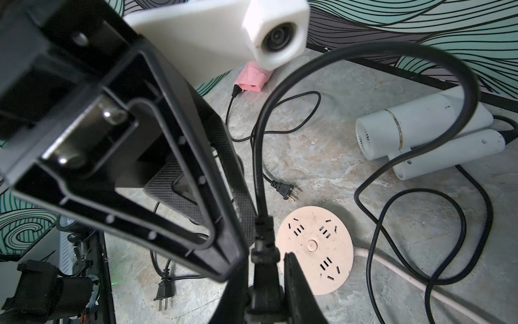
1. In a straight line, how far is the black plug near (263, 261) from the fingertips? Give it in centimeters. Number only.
1.3
